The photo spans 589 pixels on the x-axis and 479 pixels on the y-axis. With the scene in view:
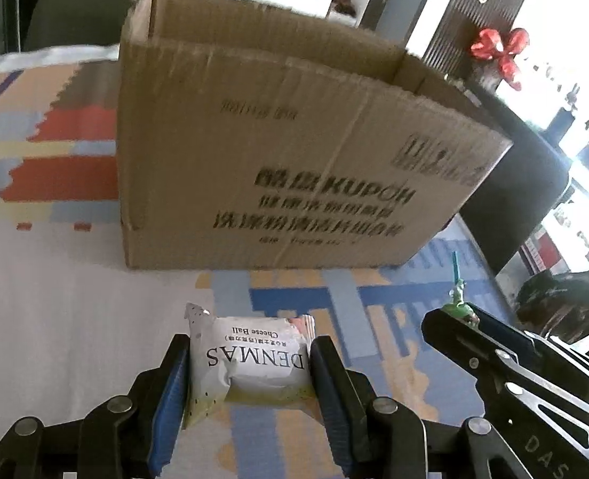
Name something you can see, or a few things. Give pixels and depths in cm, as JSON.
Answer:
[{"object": "open brown cardboard box", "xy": [283, 154], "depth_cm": 15.0}]

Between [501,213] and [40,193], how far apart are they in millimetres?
767

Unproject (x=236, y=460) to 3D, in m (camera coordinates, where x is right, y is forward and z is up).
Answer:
(-0.028, 0.145, -0.118)

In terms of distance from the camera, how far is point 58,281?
17.1 centimetres

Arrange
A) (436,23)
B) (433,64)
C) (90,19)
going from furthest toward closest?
(433,64) > (436,23) > (90,19)

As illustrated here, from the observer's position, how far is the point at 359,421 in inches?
2.74

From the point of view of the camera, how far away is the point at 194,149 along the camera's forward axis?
0.443 ft

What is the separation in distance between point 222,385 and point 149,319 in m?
0.110

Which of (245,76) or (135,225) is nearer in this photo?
(245,76)

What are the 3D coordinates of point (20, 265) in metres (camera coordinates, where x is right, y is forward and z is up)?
(-0.184, 0.165, -0.014)

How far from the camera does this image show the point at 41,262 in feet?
0.567

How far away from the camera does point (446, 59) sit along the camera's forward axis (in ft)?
6.806

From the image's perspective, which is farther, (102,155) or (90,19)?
(90,19)

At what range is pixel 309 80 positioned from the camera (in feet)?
0.397

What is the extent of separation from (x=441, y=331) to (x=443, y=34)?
2.590 meters

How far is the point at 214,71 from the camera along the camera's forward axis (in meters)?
0.108

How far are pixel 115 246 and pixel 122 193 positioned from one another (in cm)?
7.6

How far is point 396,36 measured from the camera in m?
2.685
